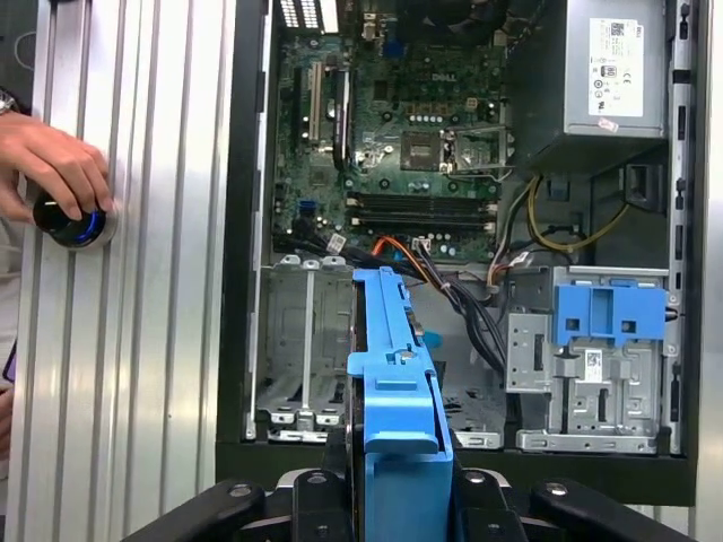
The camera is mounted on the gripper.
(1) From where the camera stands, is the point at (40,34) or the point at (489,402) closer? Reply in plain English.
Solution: Should be the point at (489,402).
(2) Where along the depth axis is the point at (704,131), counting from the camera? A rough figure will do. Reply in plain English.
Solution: 332 millimeters or so.
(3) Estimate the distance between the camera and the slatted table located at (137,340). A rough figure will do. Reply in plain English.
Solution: Maybe 509 millimeters.
